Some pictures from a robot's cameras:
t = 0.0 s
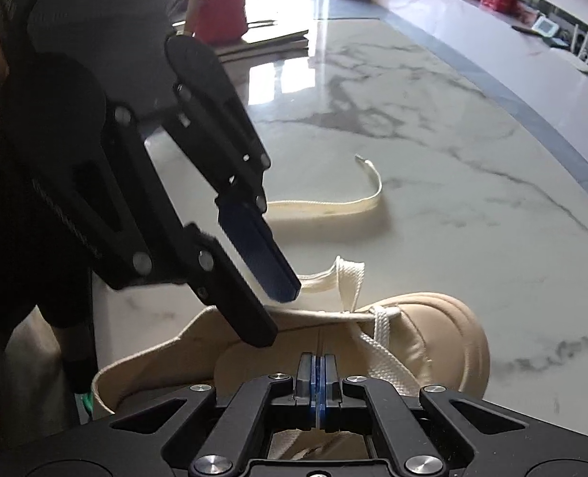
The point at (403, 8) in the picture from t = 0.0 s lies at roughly 188 cm from the camera.
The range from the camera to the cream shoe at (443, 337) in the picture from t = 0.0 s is 18 cm.
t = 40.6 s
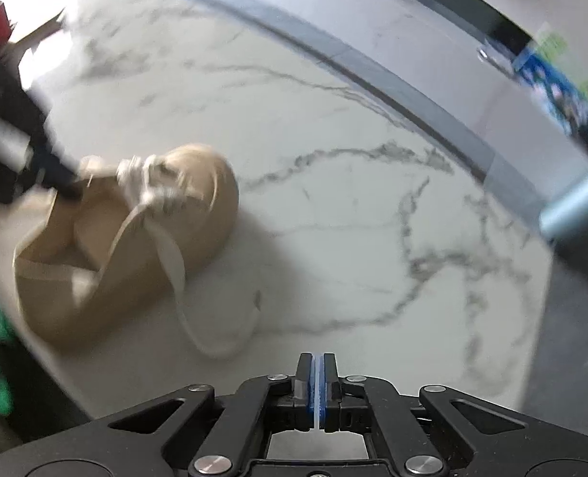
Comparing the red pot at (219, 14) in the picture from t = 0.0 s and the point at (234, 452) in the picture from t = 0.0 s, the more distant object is the red pot at (219, 14) in the picture from t = 0.0 s.
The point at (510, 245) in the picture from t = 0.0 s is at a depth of 30 cm.
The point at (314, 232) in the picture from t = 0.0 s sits 31 cm from the camera.
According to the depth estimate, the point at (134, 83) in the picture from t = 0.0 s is 12 cm from the camera.
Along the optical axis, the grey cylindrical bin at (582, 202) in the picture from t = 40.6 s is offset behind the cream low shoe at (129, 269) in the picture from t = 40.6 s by 73 cm.
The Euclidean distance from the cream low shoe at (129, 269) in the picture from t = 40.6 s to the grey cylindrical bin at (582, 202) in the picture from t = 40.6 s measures 138 cm.
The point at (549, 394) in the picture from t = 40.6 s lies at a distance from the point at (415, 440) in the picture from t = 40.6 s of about 118 cm.
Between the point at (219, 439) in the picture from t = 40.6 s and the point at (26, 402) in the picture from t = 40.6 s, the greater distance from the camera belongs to the point at (26, 402) in the picture from t = 40.6 s.
